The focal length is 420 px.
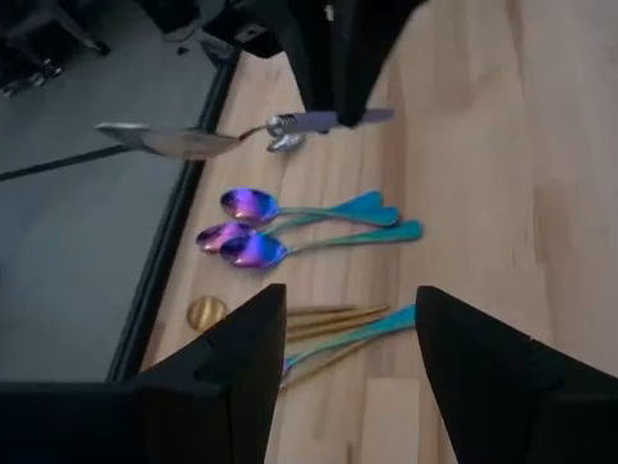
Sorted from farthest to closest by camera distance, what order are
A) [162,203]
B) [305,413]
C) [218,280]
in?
[162,203] > [218,280] > [305,413]

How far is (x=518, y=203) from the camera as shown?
0.349 m

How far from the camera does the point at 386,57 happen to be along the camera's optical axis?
8.63 inches

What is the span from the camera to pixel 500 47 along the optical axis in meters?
0.441

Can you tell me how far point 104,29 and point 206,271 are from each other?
382.2cm

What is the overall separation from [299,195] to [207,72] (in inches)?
88.07

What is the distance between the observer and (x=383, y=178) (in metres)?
0.425

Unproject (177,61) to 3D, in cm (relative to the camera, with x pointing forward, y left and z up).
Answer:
(268.1, 83.9, 108.7)

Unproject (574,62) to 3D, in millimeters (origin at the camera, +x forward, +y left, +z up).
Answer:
(390, -255, 162)

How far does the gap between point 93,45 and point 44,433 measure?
12.683 ft

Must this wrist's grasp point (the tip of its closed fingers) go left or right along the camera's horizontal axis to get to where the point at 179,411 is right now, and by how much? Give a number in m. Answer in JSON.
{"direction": "left", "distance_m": 0.027}

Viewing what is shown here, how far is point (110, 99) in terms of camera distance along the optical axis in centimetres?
282.1

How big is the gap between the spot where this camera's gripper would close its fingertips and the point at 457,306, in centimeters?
2.7

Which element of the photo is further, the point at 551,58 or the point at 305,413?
the point at 551,58

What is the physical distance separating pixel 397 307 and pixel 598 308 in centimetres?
14.6

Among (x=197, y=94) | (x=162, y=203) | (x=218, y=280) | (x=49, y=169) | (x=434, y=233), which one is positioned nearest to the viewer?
(x=434, y=233)

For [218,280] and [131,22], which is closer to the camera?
[218,280]

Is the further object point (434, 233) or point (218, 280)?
point (218, 280)

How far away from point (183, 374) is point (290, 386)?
0.319 meters

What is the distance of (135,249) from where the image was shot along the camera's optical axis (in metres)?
1.934

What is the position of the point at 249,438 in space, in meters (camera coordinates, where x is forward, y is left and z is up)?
(0.070, 0.010, -0.035)

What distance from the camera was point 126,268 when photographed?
6.244 feet

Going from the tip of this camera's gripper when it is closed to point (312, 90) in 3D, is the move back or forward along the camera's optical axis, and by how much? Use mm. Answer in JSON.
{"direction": "forward", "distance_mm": 113}

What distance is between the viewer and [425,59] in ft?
1.574

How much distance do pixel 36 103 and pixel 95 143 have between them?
122.8 cm

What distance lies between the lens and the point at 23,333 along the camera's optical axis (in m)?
1.985

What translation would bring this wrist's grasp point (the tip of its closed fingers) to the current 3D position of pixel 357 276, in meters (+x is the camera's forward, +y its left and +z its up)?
(0.275, -0.032, -0.021)
